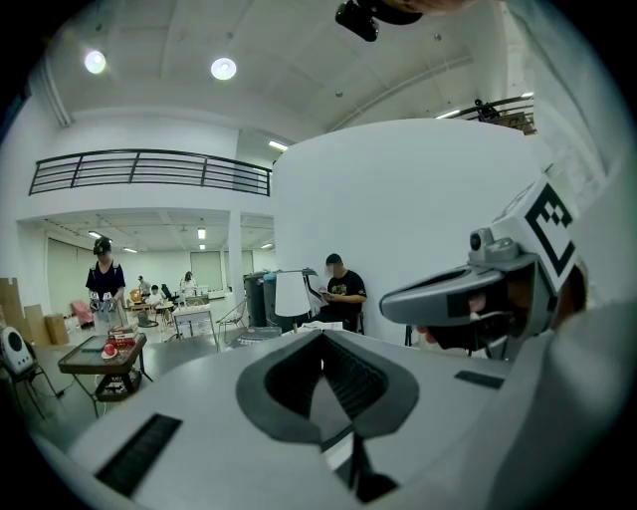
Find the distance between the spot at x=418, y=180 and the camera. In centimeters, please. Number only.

116

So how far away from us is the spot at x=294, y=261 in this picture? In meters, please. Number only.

2.58

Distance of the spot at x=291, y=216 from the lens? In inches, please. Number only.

104

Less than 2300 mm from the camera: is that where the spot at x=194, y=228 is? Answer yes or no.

No

